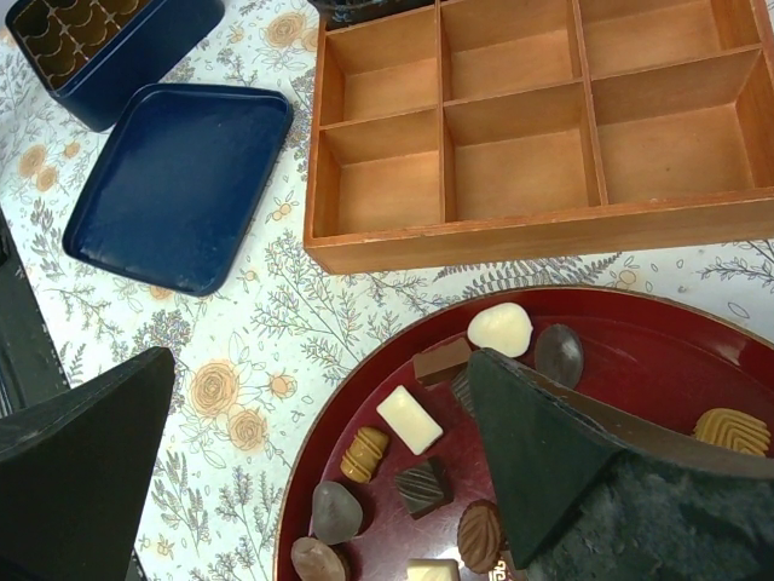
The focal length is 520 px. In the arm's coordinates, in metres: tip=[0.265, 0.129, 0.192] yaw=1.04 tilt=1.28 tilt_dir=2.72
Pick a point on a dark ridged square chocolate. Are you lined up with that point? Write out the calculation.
Dark ridged square chocolate: at (422, 484)
Where the gripper would land if lowered vertically: (430, 431)
Error right in the picture ≈ -0.007 m
Error up in the picture ≈ -0.027 m
Picture right, in the arm's axes = (cos(yaw), sin(yaw)) = (cos(1.04), sin(1.04)) = (0.506, 0.862)
Picture up, in the arm's axes = (-sin(yaw), cos(yaw)) = (-0.862, 0.506)
Move = error right · picture right + error up · picture up = -0.007 · (0.506, 0.862) + (-0.027) · (-0.862, 0.506) = (0.020, -0.020) m
New position = tip + move = (0.265, 0.129) + (0.020, -0.020) = (0.285, 0.109) m
Length of the move = √(0.020² + (-0.020)²) = 0.028 m
Lined up (within 0.02 m)? 0.028 ≥ 0.02, so no
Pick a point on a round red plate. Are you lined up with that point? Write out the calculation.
Round red plate: at (675, 363)
Where the gripper would land if lowered vertically: (430, 431)
Error right in the picture ≈ 0.129 m
Error up in the picture ≈ 0.029 m
Picture right, in the arm's axes = (cos(yaw), sin(yaw)) = (cos(1.04), sin(1.04)) = (0.506, 0.862)
Picture up, in the arm's axes = (-sin(yaw), cos(yaw)) = (-0.862, 0.506)
Move = error right · picture right + error up · picture up = 0.129 · (0.506, 0.862) + 0.029 · (-0.862, 0.506) = (0.040, 0.126) m
New position = tip + move = (0.265, 0.129) + (0.040, 0.126) = (0.305, 0.255) m
Length of the move = √(0.040² + 0.126²) = 0.132 m
Lined up (within 0.02 m)? 0.132 ≥ 0.02, so no
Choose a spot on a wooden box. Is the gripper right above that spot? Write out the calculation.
Wooden box: at (541, 127)
Where the gripper would land if lowered vertically: (430, 431)
Error right in the picture ≈ 0.087 m
Error up in the picture ≈ 0.189 m
Picture right, in the arm's axes = (cos(yaw), sin(yaw)) = (cos(1.04), sin(1.04)) = (0.506, 0.862)
Picture up, in the arm's axes = (-sin(yaw), cos(yaw)) = (-0.862, 0.506)
Move = error right · picture right + error up · picture up = 0.087 · (0.506, 0.862) + 0.189 · (-0.862, 0.506) = (-0.119, 0.171) m
New position = tip + move = (0.265, 0.129) + (-0.119, 0.171) = (0.146, 0.300) m
Length of the move = √((-0.119)² + 0.171²) = 0.208 m
Lined up (within 0.02 m)? 0.208 ≥ 0.02, so no
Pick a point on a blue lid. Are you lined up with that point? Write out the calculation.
Blue lid: at (173, 188)
Where the gripper would land if lowered vertically: (430, 431)
Error right in the picture ≈ -0.209 m
Error up in the picture ≈ 0.220 m
Picture right, in the arm's axes = (cos(yaw), sin(yaw)) = (cos(1.04), sin(1.04)) = (0.506, 0.862)
Picture up, in the arm's axes = (-sin(yaw), cos(yaw)) = (-0.862, 0.506)
Move = error right · picture right + error up · picture up = -0.209 · (0.506, 0.862) + 0.220 · (-0.862, 0.506) = (-0.295, -0.069) m
New position = tip + move = (0.265, 0.129) + (-0.295, -0.069) = (-0.030, 0.060) m
Length of the move = √((-0.295)² + (-0.069)²) = 0.303 m
Lined up (within 0.02 m)? 0.303 ≥ 0.02, so no
